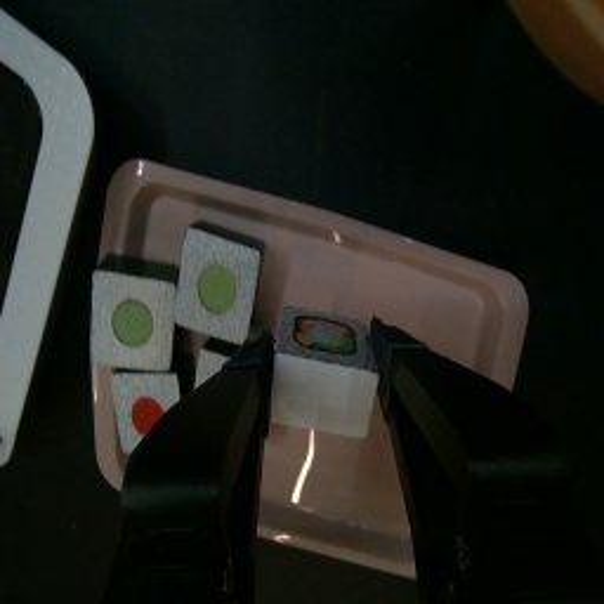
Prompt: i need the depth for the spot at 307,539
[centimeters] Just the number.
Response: 20.8

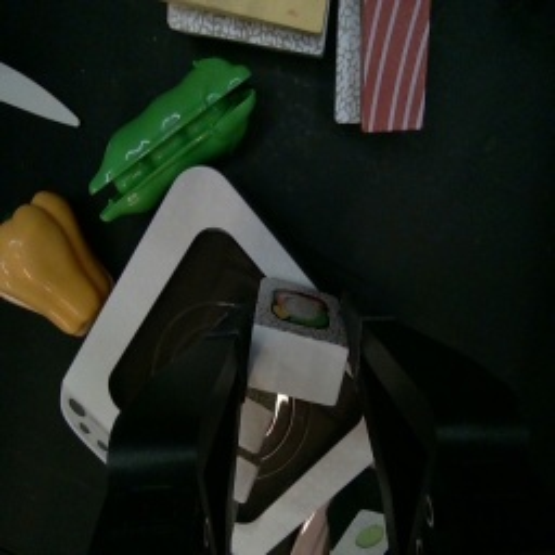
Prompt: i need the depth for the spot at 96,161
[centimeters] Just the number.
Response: 18.8

